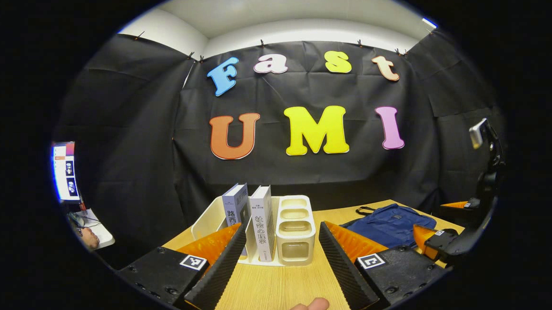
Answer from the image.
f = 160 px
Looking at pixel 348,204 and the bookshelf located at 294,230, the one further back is pixel 348,204.
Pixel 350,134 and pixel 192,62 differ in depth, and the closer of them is pixel 350,134.
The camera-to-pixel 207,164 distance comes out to 79 centimetres.
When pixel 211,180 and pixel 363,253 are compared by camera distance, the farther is pixel 211,180.
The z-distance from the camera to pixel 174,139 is 80 centimetres.
